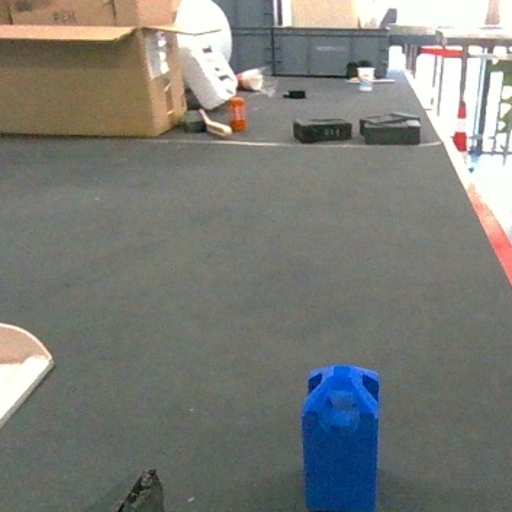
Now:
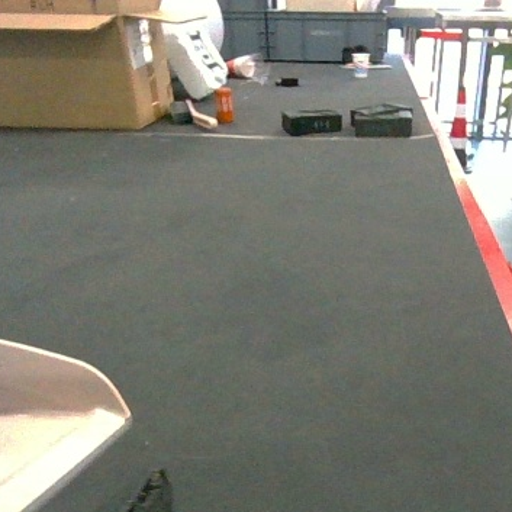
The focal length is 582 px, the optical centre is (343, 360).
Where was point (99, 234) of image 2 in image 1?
[125, 230]
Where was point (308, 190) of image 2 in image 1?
[323, 192]
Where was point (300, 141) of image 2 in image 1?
[312, 148]
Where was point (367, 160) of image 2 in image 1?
[378, 165]
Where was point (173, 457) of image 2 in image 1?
[216, 422]
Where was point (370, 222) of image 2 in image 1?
[385, 220]
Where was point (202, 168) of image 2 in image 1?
[219, 172]
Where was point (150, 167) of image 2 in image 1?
[168, 171]
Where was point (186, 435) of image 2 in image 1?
[227, 403]
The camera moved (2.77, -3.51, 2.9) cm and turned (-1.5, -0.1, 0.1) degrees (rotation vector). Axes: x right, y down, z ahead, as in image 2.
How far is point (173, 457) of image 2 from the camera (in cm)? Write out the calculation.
Same point in image 1: (216, 422)
Lens distortion: small
Corrected for the turn = (216, 422) rotated by (1.5, 0.1, -0.1) degrees = (217, 407)
Disparity in y = 407 - 457 = -50 px
Pixels from centre = 407 - 360 = 47 px
Depth = (focal length × move down - pixels from centre × move ahead) / disparity = (582 × (-3.51) - 47 × 2.9) / (-50) = (-2042.82 - 136.3) / (-50) = -2179.12 / (-50) = 43.6 cm
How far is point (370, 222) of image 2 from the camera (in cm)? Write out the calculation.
Same point in image 1: (385, 220)
Lens distortion: small
Corrected for the turn = (385, 220) rotated by (1.5, 0.1, -0.1) degrees = (386, 204)
Disparity in y = 204 - 222 = -18 px
Pixels from centre = 204 - 360 = -156 px
Depth = (focal length × move down - pixels from centre × move ahead) / disparity = (582 × (-3.51) - (-156) × 2.9) / (-18) = (-2042.82 - (-452.4)) / (-18) = -1590.42 / (-18) = 88.4 cm
